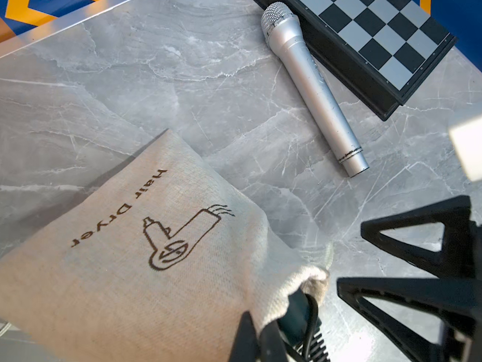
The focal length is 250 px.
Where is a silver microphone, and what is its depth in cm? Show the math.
Position in the image: (311, 90)
Opposite edges: (269, 5), (353, 176)
Size in the image = √((353 − 269)² + (176 − 5)²) = 191 px
Real size ≈ 23.0 cm
Depth = focal length × real size ÷ size in the image = 250 × 23.0 ÷ 191 = 30.1 cm
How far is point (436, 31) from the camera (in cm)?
35.6
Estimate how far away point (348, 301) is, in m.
0.172
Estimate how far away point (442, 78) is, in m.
0.384
